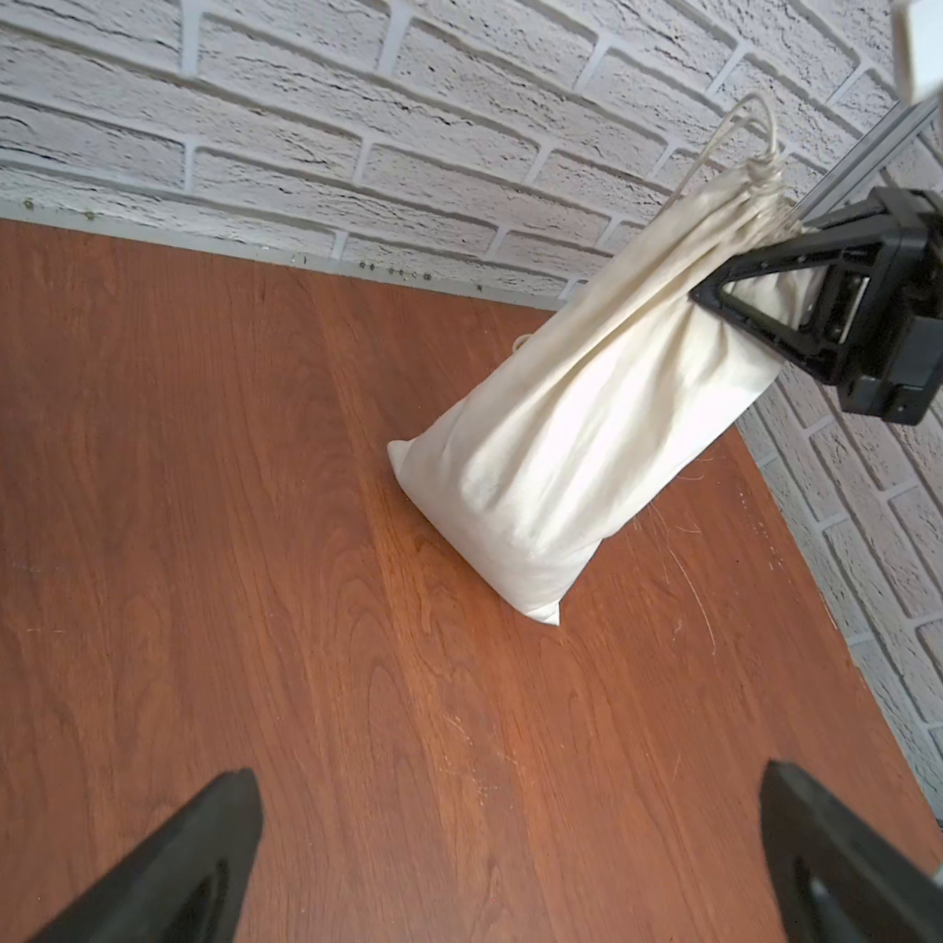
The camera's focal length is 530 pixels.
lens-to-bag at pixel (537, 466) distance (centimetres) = 31
